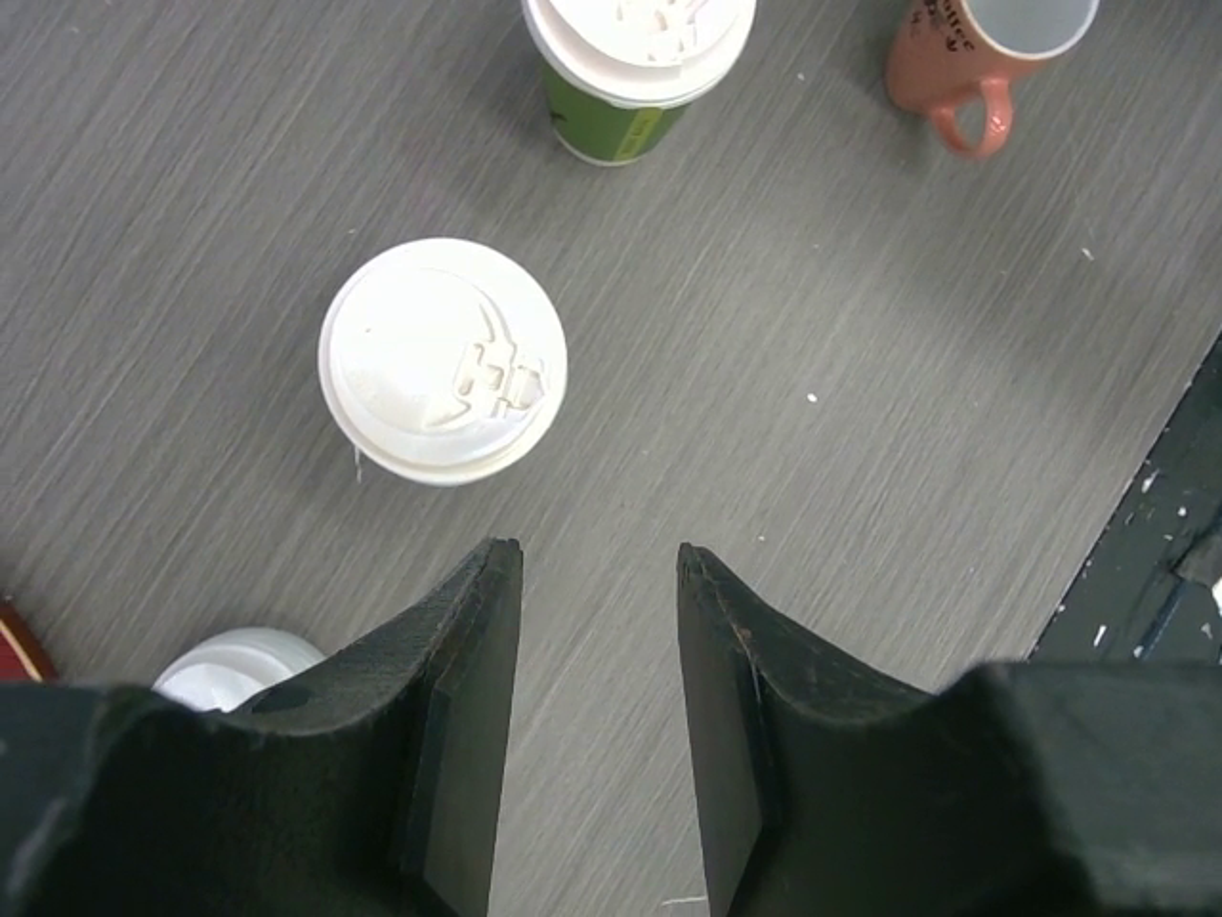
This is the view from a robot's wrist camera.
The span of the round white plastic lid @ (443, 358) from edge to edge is 0.09 meters.
